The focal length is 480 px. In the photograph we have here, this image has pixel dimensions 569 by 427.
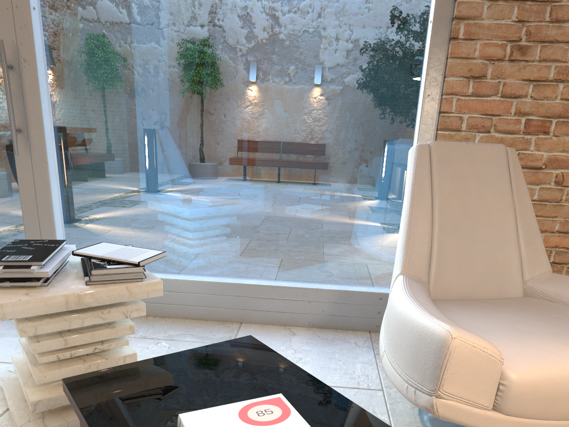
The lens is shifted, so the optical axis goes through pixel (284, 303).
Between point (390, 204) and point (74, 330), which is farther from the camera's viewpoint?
point (390, 204)

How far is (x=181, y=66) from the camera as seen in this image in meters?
2.31

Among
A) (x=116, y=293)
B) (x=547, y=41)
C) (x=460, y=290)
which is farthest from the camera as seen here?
(x=547, y=41)

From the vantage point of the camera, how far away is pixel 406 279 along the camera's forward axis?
69.6 inches

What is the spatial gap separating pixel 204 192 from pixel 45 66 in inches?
37.7

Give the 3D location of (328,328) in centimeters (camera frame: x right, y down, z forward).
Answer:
(24, 13, 263)

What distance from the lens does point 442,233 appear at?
1890 mm

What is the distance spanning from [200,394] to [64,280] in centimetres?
69

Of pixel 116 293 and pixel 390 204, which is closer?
pixel 116 293

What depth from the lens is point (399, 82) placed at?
2.26 meters

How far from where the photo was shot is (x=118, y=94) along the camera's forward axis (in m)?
2.37

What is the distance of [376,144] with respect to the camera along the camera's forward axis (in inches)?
92.9

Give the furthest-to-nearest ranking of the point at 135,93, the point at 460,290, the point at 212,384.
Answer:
the point at 135,93 → the point at 460,290 → the point at 212,384

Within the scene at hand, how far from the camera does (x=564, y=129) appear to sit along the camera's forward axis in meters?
2.19

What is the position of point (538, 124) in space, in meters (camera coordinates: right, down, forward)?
(1.15, -0.81, 2.19)

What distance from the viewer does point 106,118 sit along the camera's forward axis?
2.42m

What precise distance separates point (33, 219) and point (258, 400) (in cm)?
201

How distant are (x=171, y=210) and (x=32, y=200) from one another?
28.3 inches

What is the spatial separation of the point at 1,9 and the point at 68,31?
293 millimetres

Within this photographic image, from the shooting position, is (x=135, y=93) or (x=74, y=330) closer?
(x=74, y=330)

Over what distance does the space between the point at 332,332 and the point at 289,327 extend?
0.76 ft

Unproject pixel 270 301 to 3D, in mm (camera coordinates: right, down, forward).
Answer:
(-73, -15, 2603)

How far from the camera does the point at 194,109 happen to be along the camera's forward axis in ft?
7.78
